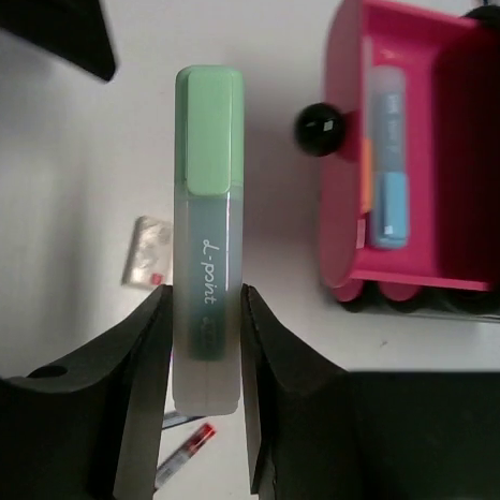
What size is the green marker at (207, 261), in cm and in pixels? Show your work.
Real size: about 11.4 cm
Edges: (206, 414), (210, 66)
Apparent size = sqrt((210 - 206)^2 + (414 - 66)^2) = 348 px
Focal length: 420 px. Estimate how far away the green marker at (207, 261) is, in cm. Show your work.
Distance = focal length * real size / apparent size = 420 * 11.4 / 348 = 13.8 cm
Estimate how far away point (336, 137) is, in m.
0.233
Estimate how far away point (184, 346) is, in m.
0.135
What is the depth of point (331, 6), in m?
0.438
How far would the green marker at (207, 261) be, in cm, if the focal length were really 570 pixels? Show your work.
Distance = focal length * real size / apparent size = 570 * 11.4 / 348 = 18.7 cm
